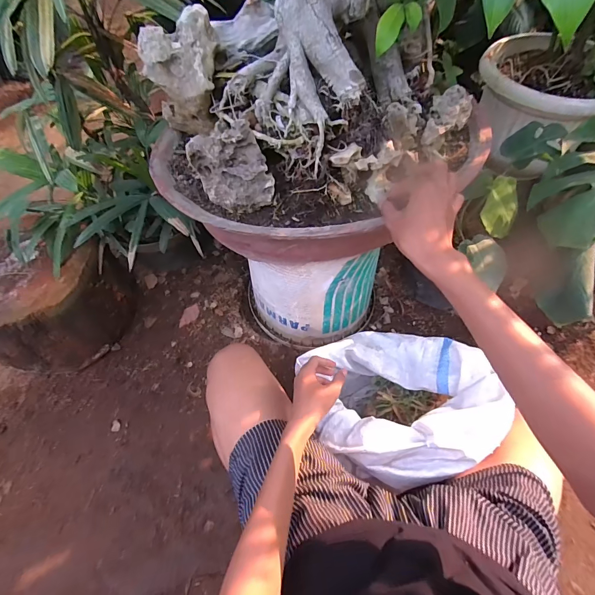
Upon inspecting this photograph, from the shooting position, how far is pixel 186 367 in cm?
87.7

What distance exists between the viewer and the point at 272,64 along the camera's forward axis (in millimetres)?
430

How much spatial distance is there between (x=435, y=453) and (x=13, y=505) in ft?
2.770

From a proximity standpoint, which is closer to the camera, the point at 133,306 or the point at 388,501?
the point at 388,501

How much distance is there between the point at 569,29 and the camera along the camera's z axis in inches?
10.49

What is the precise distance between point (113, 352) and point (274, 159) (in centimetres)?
69.2

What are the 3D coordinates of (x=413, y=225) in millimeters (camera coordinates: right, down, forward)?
(130, -80, 401)

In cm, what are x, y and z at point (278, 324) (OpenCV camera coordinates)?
(-4.3, 6.2, 82.1)

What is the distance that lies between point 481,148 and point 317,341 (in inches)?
19.80

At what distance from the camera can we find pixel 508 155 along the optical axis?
0.730 meters

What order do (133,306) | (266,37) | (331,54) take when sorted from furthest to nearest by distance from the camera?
(133,306) → (266,37) → (331,54)

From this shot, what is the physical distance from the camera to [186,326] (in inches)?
36.56

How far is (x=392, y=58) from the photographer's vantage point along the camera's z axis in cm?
48.0

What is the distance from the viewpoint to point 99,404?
83.4 cm

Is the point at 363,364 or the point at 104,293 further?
the point at 104,293

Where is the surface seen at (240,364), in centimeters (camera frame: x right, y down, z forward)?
(-10.5, 12.3, 65.3)

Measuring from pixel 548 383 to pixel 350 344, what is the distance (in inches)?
16.96

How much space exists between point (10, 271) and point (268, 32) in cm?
69.6

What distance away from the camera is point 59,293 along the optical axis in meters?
0.741

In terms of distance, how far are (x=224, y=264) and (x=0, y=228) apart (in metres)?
0.501

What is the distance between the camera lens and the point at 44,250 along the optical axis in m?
0.767

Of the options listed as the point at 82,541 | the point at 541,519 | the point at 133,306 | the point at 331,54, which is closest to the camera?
the point at 331,54

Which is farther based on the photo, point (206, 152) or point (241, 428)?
point (241, 428)
